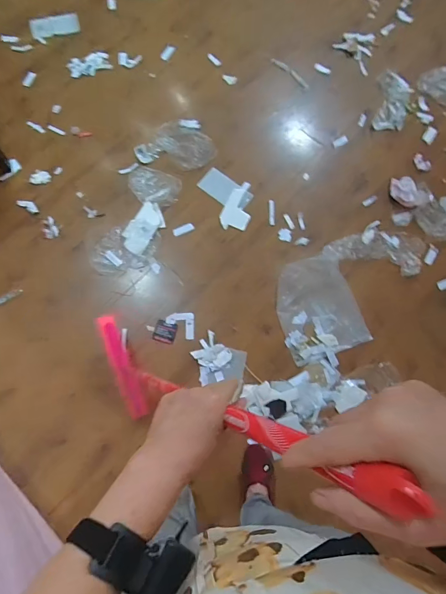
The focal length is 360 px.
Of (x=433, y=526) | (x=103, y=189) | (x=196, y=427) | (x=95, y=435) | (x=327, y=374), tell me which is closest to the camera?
(x=433, y=526)

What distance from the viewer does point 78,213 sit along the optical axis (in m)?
1.332

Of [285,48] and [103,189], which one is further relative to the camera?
[285,48]

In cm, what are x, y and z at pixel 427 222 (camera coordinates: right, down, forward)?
(80.5, -29.5, 142.4)

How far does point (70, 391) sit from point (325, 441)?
3.788 ft

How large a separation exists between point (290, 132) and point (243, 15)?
580mm

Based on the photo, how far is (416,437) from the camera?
7.54 inches

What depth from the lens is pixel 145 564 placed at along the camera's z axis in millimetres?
304

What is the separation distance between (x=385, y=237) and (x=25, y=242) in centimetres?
132.9

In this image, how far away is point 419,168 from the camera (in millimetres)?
1471

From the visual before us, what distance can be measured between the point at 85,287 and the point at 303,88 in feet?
3.959

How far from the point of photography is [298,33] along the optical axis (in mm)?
1580

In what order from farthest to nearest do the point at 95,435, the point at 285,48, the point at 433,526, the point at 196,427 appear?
1. the point at 285,48
2. the point at 95,435
3. the point at 196,427
4. the point at 433,526

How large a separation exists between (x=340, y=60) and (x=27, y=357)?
1.739m

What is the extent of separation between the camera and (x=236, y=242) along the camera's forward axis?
52.69 inches

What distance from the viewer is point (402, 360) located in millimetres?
1251

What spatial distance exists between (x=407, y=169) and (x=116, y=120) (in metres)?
1.221

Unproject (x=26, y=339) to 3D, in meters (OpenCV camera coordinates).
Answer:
(-0.670, 0.145, 1.231)

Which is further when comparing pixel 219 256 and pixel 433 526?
pixel 219 256

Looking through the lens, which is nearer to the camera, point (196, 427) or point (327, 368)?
point (196, 427)

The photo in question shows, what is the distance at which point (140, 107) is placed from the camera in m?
1.578

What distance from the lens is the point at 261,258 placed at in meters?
1.317

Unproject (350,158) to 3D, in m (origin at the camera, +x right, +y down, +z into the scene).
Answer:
(0.508, -0.554, 1.447)
